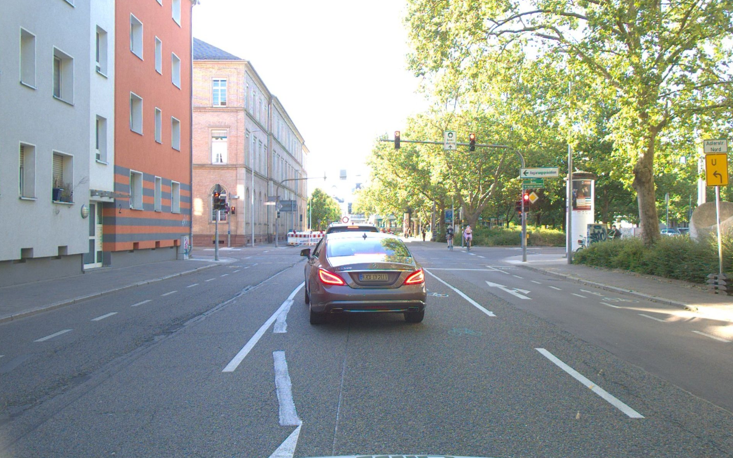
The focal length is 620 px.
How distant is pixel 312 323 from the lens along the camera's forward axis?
32.7 ft

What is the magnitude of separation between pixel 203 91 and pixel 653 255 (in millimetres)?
37390

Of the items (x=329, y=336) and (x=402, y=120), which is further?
(x=402, y=120)

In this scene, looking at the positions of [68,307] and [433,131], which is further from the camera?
[433,131]

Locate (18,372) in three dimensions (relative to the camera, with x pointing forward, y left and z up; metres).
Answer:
(6.95, 3.86, -1.52)

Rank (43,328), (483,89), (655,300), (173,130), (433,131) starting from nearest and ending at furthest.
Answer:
(43,328)
(655,300)
(483,89)
(173,130)
(433,131)

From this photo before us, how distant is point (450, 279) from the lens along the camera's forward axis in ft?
62.3

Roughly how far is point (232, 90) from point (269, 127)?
12.4m

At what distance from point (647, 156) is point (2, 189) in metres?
18.8

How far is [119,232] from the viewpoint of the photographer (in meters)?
21.7

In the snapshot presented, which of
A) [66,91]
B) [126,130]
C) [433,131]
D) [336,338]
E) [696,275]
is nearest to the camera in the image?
[336,338]

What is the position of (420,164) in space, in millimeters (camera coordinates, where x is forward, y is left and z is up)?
(61017, -5320, 6055)

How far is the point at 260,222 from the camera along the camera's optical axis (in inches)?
2214

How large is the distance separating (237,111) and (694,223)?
36.7 m

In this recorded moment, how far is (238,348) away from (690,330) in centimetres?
702

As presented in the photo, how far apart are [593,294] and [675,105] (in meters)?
8.79

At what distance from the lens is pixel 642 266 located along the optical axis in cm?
1969

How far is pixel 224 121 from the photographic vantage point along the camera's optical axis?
47764 mm

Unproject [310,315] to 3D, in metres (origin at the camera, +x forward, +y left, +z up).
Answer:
(10.96, 0.98, -1.45)

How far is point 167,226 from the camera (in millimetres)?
27089

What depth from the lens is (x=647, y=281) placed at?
17602 mm

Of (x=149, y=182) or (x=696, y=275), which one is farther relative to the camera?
(x=149, y=182)

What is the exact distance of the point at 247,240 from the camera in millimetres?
48291
